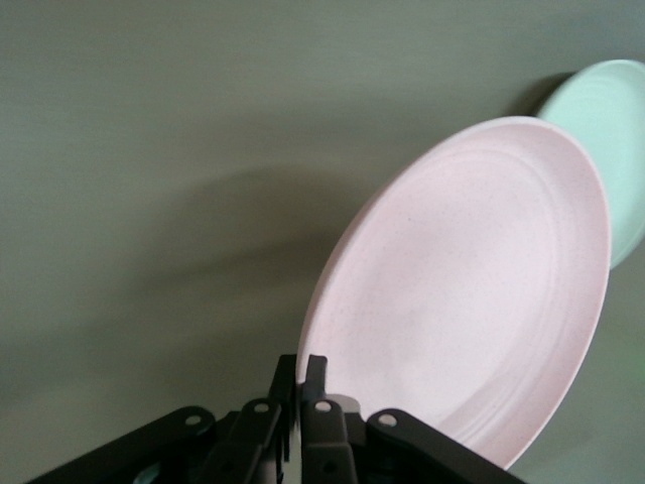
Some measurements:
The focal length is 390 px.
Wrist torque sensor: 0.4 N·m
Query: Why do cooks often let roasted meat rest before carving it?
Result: Resting lets the juices settle back into the meat, so less runs out when it is cut.
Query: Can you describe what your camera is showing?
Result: My black gripper is holding a pale pink plate by its edge above a plain grey-green surface, with a mint green plate partly visible behind it.
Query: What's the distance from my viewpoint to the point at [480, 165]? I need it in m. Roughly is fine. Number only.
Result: 0.18
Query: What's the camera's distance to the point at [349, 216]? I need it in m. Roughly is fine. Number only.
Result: 0.30
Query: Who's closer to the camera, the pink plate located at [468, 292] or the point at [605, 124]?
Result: pink plate located at [468, 292]
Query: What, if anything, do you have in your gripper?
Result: A pale pink plate
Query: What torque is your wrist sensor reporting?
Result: 0.4 N·m
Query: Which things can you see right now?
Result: I can see a pale pink plate, part of a mint green plate, and my black gripper over a plain surface.
